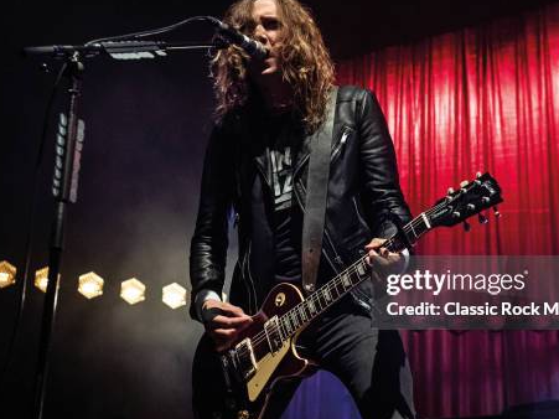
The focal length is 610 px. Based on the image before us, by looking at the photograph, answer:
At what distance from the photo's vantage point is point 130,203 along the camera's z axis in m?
4.76

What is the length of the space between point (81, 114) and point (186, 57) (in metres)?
1.35

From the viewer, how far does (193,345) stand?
16.2 ft

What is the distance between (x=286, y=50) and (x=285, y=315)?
1.12 m

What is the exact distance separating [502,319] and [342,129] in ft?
9.09

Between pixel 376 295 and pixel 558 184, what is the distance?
125 inches

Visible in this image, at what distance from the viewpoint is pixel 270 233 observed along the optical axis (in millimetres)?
2290

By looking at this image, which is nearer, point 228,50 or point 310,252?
point 310,252

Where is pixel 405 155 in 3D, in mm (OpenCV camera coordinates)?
(1126, -480, 5412)

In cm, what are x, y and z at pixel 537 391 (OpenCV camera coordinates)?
(183, 129, 427)

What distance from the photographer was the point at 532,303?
446cm

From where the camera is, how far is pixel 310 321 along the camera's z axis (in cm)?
205

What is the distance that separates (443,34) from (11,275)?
418cm

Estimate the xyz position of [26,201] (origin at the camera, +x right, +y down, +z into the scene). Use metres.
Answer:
(-1.64, -0.05, 4.04)

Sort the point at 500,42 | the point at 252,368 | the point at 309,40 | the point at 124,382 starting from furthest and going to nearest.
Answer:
1. the point at 500,42
2. the point at 124,382
3. the point at 309,40
4. the point at 252,368

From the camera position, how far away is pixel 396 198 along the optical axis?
214cm

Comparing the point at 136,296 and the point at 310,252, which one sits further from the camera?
the point at 136,296

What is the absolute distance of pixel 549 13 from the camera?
511 cm

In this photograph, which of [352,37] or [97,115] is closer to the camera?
[97,115]

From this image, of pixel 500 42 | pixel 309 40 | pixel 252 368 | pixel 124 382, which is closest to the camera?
pixel 252 368

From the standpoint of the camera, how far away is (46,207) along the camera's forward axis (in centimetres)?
418

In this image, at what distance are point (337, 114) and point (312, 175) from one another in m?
0.29

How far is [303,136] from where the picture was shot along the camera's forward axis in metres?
2.37
